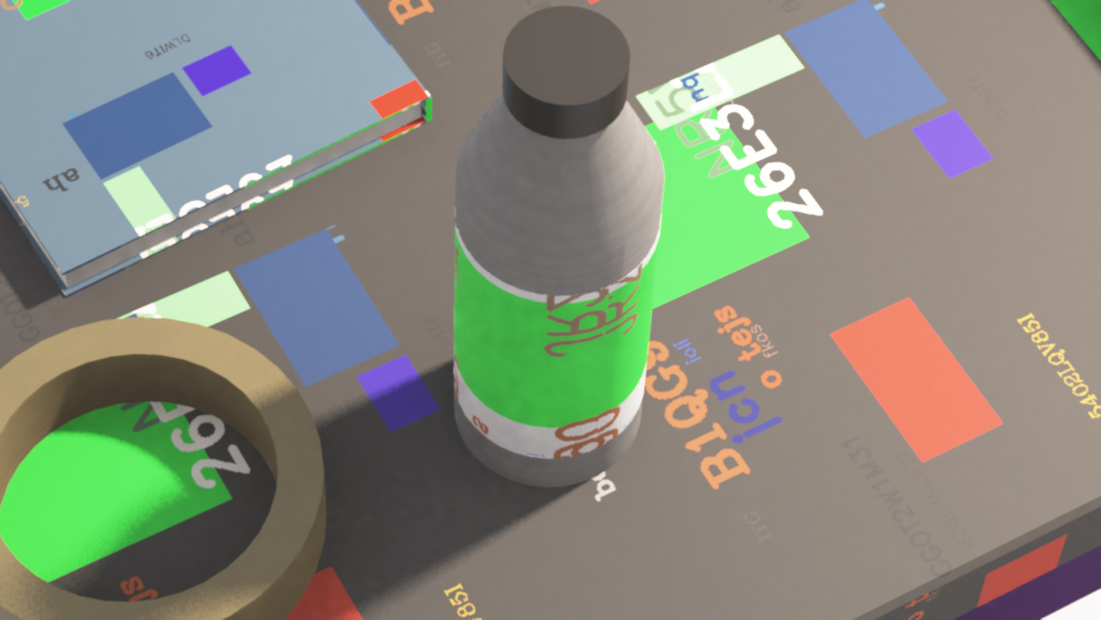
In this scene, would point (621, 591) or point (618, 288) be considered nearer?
point (618, 288)

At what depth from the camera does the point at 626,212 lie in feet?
2.470

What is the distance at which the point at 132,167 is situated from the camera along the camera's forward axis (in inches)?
34.79

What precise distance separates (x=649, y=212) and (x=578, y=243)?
0.021 metres

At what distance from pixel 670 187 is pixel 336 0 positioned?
0.379 ft

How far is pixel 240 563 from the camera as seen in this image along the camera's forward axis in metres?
0.799

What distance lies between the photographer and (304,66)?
2.973ft

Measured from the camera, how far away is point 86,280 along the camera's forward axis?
0.875 m

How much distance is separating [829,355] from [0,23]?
26.3 centimetres

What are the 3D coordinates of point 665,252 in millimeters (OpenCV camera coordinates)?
(33, -17, 887)

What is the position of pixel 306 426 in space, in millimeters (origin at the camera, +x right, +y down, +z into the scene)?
(-65, 31, 823)

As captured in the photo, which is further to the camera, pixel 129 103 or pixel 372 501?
pixel 129 103

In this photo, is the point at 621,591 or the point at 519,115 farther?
the point at 621,591

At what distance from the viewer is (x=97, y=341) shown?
83.6 cm

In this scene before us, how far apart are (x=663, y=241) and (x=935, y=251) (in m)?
0.078

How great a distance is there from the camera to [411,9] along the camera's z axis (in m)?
0.935

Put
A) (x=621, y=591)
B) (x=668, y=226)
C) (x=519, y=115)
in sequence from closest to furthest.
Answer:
(x=519, y=115) < (x=621, y=591) < (x=668, y=226)

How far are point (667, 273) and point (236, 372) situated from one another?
0.132m

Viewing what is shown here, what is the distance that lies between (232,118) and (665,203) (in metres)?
0.128

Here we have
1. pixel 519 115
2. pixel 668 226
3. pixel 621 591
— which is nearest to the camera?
pixel 519 115

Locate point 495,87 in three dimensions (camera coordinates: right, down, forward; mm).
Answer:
(-16, -66, 919)

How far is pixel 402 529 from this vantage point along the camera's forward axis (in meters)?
0.834

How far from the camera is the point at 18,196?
87.7 cm
